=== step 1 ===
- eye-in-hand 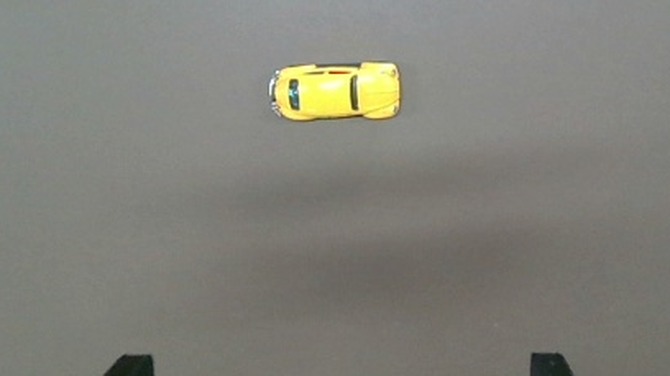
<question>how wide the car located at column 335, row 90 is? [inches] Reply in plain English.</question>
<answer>Edge to edge, the car located at column 335, row 90 spans 1.8 in.</answer>
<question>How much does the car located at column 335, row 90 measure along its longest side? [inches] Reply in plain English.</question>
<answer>The longest measurement of the car located at column 335, row 90 is around 4.4 in.</answer>
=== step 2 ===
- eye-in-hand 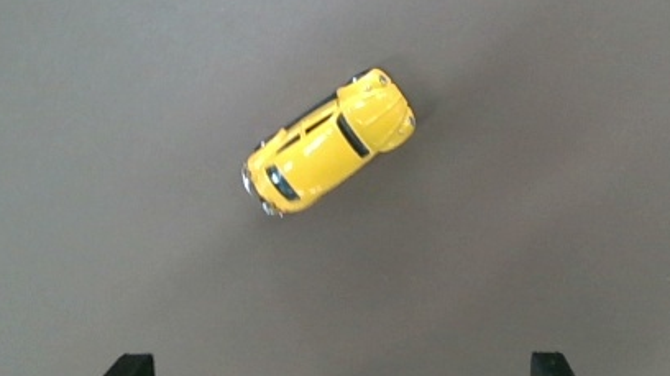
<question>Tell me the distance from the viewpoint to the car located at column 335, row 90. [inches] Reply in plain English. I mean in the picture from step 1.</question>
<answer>In camera coordinates, the car located at column 335, row 90 has a depth of 20.8 in.</answer>
